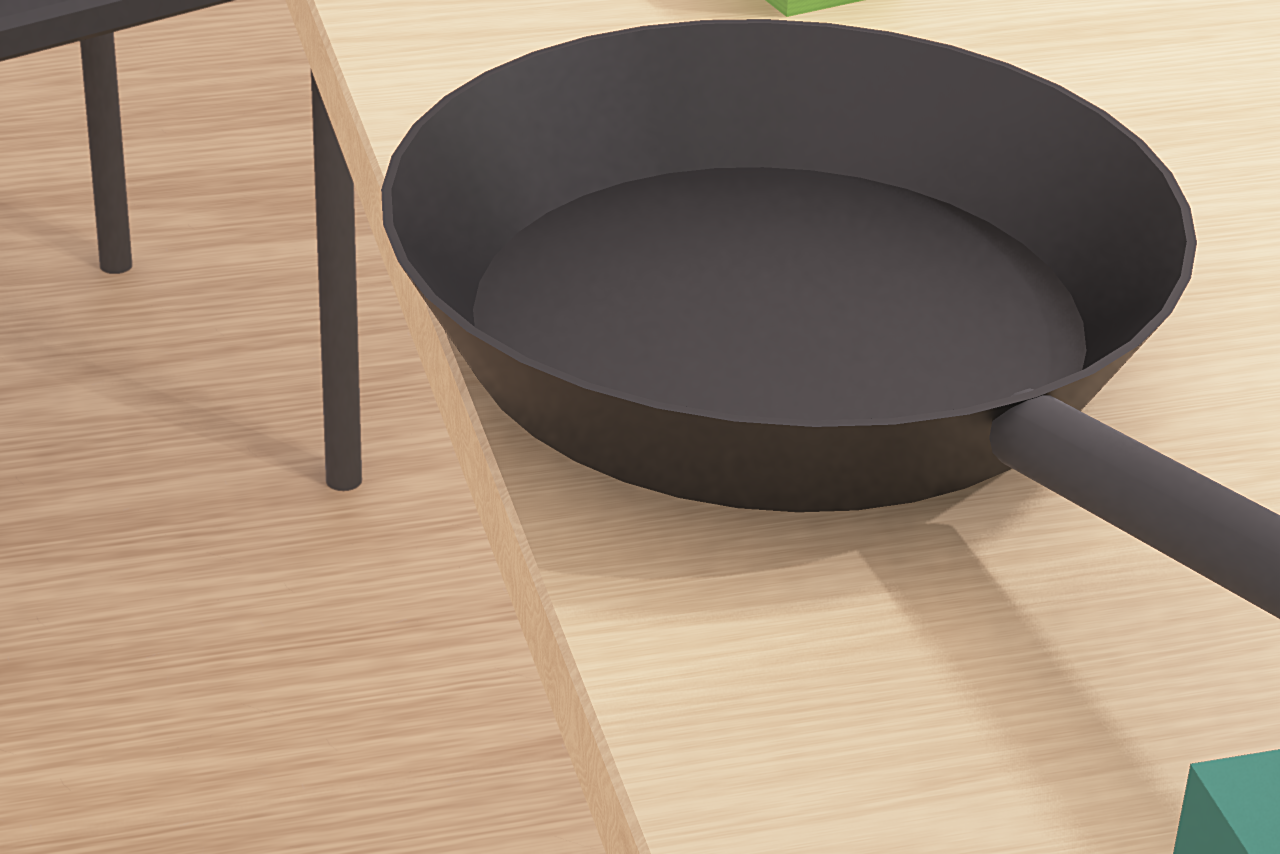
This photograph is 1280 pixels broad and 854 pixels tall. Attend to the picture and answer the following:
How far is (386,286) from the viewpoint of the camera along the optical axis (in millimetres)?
2367

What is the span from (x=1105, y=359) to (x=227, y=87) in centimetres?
199.9

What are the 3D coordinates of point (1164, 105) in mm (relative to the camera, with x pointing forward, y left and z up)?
(975, -185, 113)

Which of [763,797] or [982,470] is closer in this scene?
[763,797]

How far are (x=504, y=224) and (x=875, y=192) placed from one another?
0.12 metres

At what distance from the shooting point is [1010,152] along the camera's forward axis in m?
0.89

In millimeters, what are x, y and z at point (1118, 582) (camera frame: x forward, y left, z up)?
(744, -129, -42)

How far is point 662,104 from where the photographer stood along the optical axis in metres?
0.91

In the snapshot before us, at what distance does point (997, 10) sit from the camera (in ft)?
3.39

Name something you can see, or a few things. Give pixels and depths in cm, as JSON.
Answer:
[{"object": "pan", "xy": [812, 274], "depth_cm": 86.3}]

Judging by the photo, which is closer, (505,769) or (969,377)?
(969,377)

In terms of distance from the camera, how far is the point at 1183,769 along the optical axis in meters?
0.68

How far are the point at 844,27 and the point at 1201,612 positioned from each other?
10.57 inches

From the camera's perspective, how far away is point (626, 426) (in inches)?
29.22

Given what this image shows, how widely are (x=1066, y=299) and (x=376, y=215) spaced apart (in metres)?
0.23

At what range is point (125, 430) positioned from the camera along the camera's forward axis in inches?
85.64

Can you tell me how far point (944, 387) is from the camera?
813mm

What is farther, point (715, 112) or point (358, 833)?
point (358, 833)
